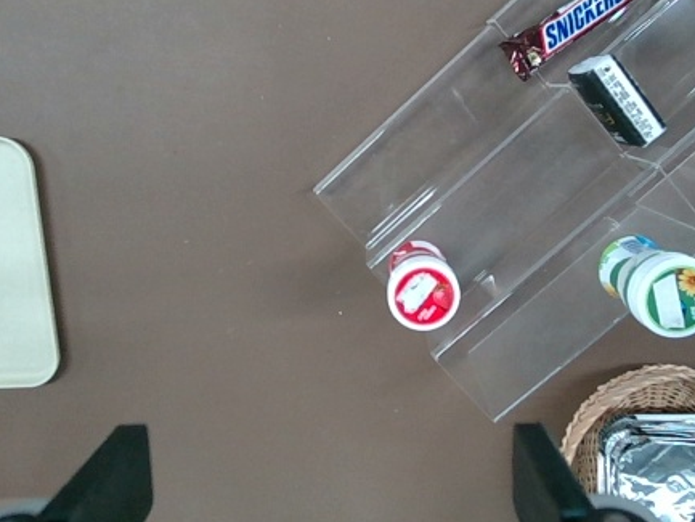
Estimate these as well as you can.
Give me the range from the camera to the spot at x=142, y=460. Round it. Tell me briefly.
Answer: That's 6 in.
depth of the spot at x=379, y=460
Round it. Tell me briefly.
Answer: 27 in from the camera.
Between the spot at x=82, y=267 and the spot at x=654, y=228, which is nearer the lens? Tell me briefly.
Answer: The spot at x=654, y=228 is closest.
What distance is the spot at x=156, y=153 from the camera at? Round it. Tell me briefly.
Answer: 25 in.
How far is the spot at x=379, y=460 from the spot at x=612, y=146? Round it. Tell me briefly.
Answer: Looks like 16 in.
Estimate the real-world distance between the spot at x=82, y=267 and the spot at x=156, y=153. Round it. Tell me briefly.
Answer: It comes to 6 in.
